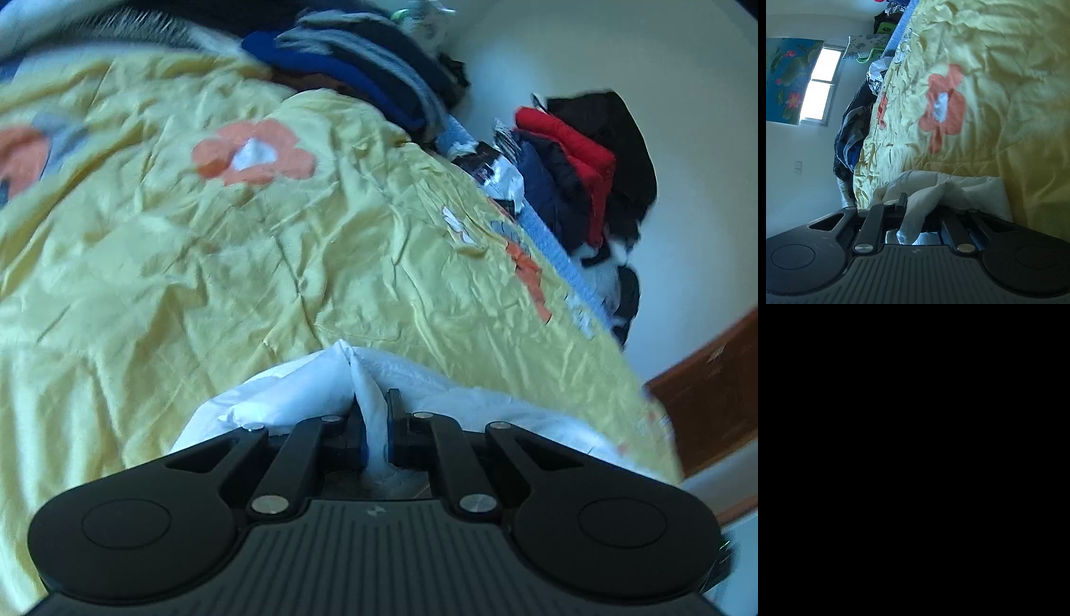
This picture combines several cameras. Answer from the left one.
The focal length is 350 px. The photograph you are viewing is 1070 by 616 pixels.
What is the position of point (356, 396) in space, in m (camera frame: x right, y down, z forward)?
(-0.007, 0.027, 0.115)

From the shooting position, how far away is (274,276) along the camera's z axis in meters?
0.181

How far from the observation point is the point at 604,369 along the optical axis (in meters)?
0.494

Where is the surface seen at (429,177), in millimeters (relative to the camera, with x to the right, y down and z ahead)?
(62, -165, 402)

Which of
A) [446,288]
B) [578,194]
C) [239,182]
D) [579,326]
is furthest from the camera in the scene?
[578,194]

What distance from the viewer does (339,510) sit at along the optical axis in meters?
0.058

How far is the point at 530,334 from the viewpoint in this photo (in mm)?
355

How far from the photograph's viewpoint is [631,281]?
1.606m

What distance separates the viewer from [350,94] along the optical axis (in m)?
0.376

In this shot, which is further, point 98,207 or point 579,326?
point 579,326

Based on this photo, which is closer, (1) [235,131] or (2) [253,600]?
(2) [253,600]

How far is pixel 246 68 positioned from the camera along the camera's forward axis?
0.335m

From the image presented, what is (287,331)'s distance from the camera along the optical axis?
171 millimetres

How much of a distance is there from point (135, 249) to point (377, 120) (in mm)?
275

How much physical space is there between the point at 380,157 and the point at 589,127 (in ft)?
4.781

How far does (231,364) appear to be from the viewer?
0.142 metres

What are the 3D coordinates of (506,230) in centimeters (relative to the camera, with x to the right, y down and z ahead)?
(19.5, -12.9, 50.5)

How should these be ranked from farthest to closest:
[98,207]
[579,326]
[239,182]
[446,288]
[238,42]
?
[579,326], [238,42], [446,288], [239,182], [98,207]

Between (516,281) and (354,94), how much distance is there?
0.303 m

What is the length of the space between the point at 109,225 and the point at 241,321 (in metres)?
0.088

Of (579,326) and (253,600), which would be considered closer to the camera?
(253,600)

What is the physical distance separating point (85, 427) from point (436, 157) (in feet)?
1.719

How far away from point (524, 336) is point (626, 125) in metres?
1.564
